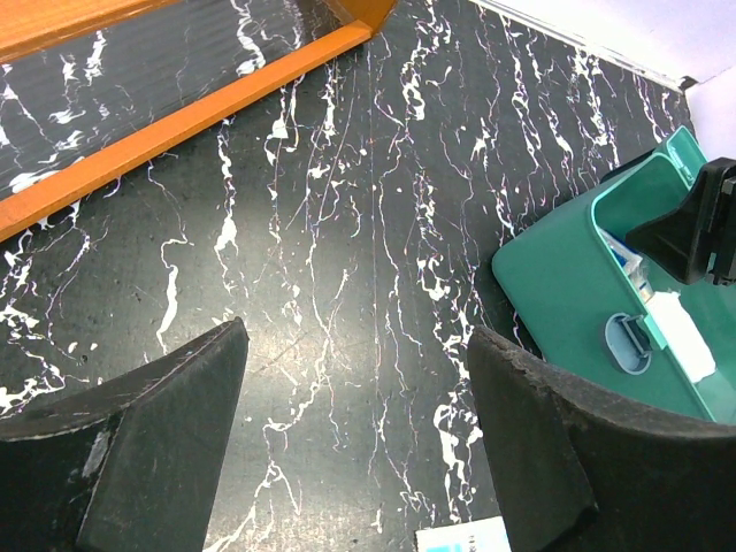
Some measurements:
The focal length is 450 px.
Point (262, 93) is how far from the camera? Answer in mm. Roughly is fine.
369 millimeters
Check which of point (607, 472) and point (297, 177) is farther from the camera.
point (297, 177)
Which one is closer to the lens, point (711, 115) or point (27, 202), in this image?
point (27, 202)
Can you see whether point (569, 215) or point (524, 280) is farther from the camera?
point (524, 280)
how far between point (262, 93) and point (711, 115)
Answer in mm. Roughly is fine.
785 millimeters
